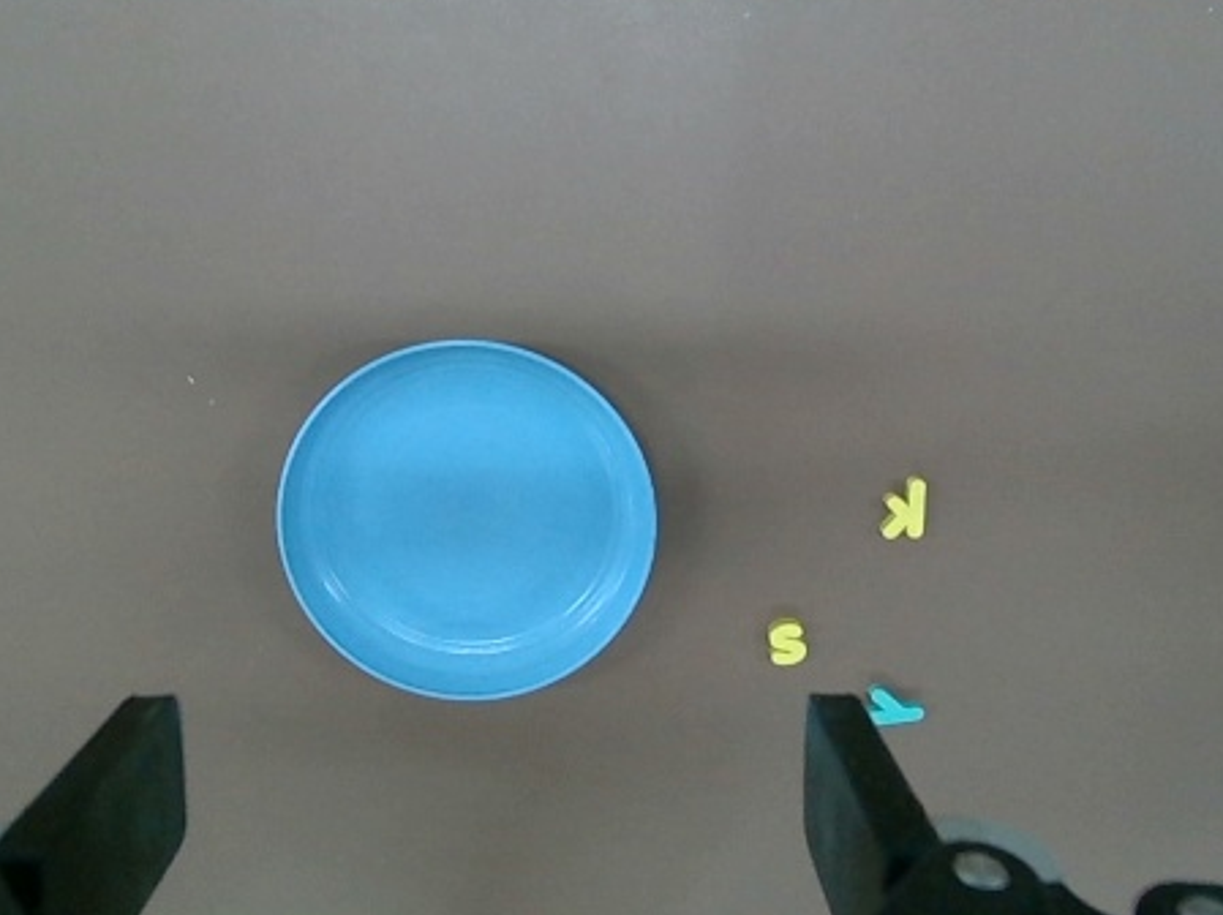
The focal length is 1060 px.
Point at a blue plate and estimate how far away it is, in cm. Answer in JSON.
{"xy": [467, 518], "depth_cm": 57.0}
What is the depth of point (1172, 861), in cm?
61.3
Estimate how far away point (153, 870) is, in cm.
14.0
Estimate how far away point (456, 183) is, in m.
0.545
